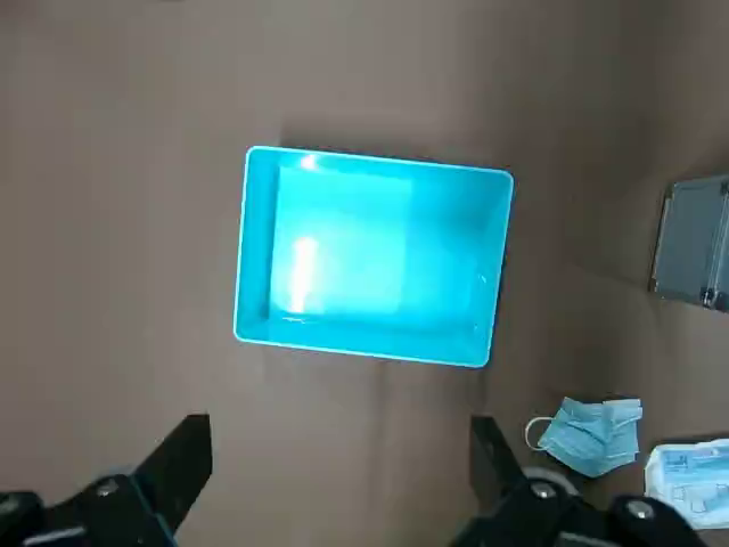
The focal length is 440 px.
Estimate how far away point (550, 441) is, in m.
0.642
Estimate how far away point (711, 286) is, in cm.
49.3
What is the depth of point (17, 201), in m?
0.626
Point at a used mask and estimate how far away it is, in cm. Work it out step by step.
Position in the image: (592, 437)
Edge pixels: (584, 402), (584, 475)
Size in pixels = 475 − 402 = 73 px
True size ≈ 11.1 cm
Distance = focal length × true size ÷ size in pixels = 440 × 11.1 ÷ 73 = 66.9 cm
